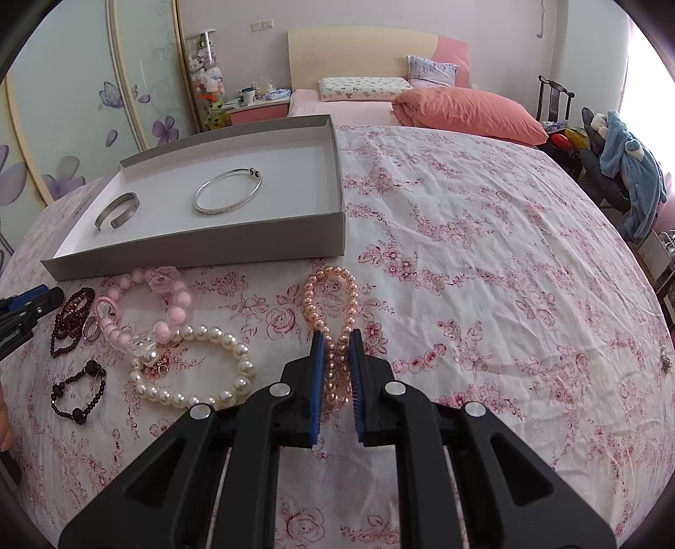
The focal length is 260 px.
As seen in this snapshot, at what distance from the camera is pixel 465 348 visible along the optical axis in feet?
0.401

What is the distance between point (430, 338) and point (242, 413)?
9.9cm

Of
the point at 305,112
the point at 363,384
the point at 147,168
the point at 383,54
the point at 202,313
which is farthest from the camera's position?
the point at 383,54

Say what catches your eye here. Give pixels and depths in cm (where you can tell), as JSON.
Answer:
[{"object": "peach pearl bracelet", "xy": [331, 295]}, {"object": "grey tray", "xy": [202, 249], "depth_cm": 14.7}, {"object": "orange pillow", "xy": [468, 112], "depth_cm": 82.7}, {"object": "white pearl bracelet", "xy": [198, 367]}, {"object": "pink bead bracelet", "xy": [147, 308]}, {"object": "bedspread", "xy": [484, 275], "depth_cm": 15.3}]

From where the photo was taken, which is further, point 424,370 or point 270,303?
point 270,303

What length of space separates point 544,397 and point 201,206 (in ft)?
0.963

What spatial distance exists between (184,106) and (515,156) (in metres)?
2.253

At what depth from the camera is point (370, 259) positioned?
16.4 cm

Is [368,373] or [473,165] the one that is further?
[473,165]

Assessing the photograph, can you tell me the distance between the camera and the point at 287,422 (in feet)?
0.215

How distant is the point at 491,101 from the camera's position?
835 millimetres

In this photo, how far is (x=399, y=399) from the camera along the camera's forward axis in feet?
0.230

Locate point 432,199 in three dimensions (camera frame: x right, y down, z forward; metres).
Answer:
(0.081, -0.063, 0.203)

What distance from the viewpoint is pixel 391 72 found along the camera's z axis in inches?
61.58

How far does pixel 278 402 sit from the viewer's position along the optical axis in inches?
2.74

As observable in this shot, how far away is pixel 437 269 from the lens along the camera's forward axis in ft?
0.517

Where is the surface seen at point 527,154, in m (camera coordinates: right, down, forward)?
(0.308, -0.193, 0.306)

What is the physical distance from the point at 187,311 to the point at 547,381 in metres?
0.219
